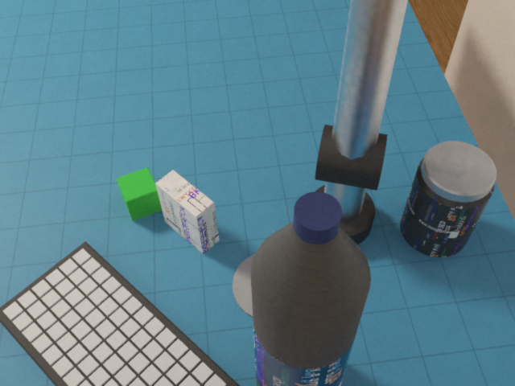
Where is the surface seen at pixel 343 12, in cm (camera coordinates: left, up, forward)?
(-15.1, 31.7, 98.9)

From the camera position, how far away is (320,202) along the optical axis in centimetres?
35.5

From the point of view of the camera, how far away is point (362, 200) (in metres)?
0.661

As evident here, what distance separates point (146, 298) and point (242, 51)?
465 mm

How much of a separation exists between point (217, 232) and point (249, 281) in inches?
2.82

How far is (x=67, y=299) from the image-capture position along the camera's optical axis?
641 mm

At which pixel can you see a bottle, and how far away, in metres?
[307,297], 0.376 metres

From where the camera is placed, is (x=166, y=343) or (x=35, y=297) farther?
(x=35, y=297)

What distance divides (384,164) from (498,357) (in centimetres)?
28.8

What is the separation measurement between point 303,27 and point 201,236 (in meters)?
0.473

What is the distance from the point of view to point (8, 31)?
971 millimetres

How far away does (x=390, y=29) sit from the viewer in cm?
48.0

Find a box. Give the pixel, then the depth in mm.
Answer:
(188, 211), 637 mm

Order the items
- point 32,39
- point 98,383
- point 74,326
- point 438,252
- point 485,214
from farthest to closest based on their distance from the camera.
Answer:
point 32,39 > point 485,214 > point 438,252 > point 74,326 > point 98,383

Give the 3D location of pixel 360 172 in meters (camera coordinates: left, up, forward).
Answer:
(-0.109, 0.022, 0.591)

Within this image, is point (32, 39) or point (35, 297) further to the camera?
point (32, 39)

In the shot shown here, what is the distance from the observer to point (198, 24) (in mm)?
975

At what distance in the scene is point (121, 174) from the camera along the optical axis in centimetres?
77.3

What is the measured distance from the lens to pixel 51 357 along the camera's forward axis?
1.970 ft
